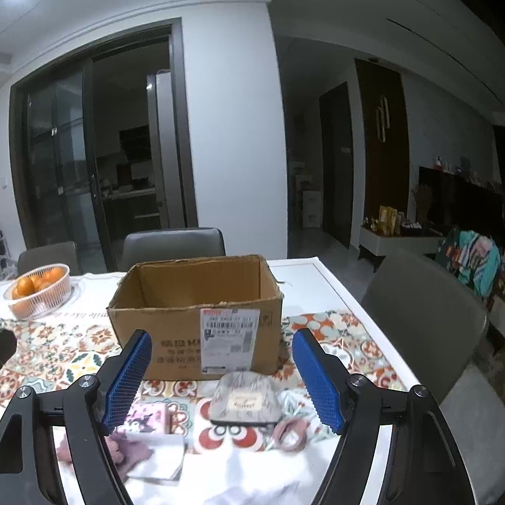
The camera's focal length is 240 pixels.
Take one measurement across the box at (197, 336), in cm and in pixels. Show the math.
True size ≈ 20.7 cm
Edges: (191, 258), (201, 380)
Size in pixels = √((201 − 191)² + (380 − 258)²) = 122 px
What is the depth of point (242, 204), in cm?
148.9
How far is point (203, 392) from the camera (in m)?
0.333
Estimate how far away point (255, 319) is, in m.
0.298
